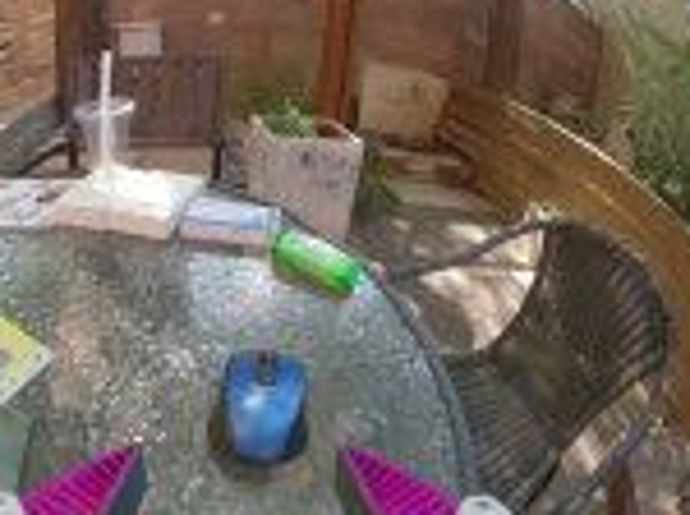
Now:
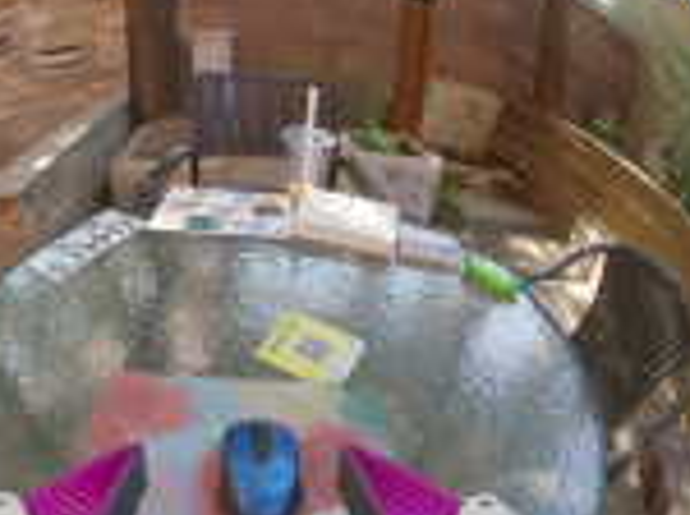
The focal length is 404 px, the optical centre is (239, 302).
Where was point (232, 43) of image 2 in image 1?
[161, 34]
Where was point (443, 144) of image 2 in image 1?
[385, 131]
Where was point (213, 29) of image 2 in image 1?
[142, 21]
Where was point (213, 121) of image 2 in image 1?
hidden
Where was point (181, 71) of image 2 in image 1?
hidden
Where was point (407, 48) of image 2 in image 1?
[332, 27]
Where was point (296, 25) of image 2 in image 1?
[228, 13]
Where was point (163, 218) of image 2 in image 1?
out of view
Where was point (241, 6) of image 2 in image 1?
out of view
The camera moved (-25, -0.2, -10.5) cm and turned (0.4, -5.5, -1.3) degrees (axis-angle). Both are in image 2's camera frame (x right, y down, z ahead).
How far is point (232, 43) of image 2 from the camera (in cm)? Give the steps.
In image 1: (161, 34)
Lens distortion: too large to triangulate
Depth by eye ≈ 273.9 cm
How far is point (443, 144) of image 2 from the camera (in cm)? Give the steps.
In image 1: (385, 131)
Lens distortion: too large to triangulate
Depth by eye ≈ 307.5 cm
